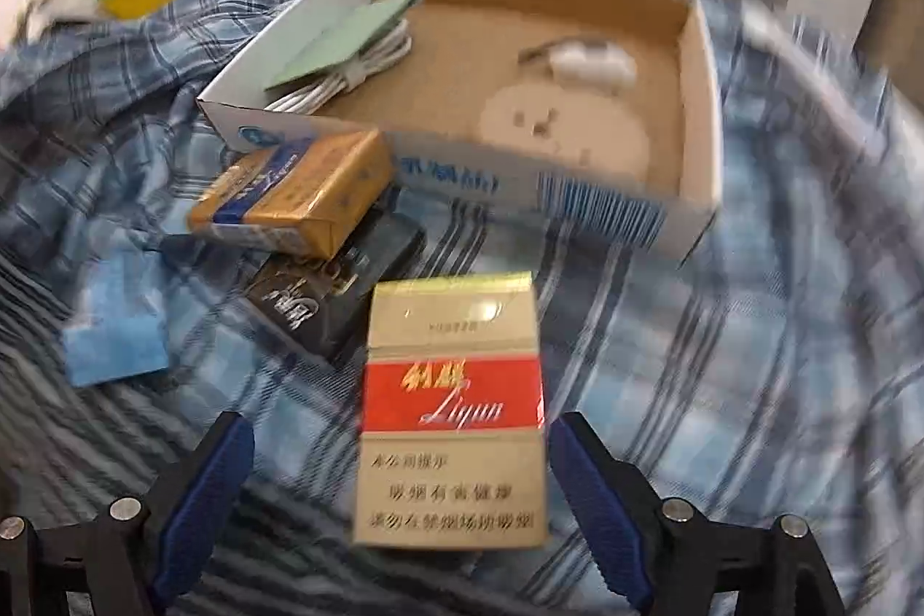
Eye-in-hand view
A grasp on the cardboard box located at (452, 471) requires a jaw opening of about 52 mm.
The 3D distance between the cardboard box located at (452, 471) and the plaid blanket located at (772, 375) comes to 127 mm.
